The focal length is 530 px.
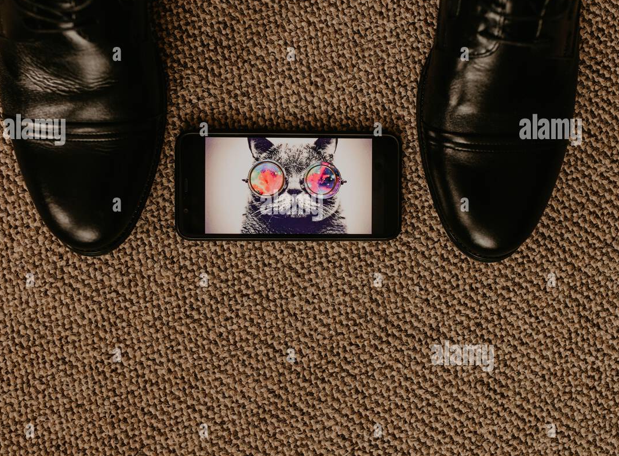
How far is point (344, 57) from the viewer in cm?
55

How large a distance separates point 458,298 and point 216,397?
27 cm

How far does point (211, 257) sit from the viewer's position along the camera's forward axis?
0.55 metres

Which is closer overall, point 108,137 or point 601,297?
point 108,137

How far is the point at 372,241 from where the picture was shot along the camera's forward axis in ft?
1.80

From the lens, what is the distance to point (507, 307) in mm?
563

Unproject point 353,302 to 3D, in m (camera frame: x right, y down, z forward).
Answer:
(0.05, 0.08, 0.56)

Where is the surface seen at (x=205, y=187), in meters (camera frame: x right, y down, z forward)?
(-0.11, -0.04, 0.53)

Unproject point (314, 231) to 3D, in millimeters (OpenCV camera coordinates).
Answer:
(5, 4, 545)

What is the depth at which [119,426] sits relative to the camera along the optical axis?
1.79 feet

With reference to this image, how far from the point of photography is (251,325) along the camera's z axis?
55 cm

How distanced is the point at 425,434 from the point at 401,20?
43 cm

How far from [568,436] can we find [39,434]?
556 millimetres

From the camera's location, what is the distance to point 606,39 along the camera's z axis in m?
0.56

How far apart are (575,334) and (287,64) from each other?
41cm

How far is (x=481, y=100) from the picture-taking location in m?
0.49

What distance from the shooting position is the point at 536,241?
564 millimetres

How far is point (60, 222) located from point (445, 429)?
441 millimetres

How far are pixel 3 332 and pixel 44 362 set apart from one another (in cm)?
5
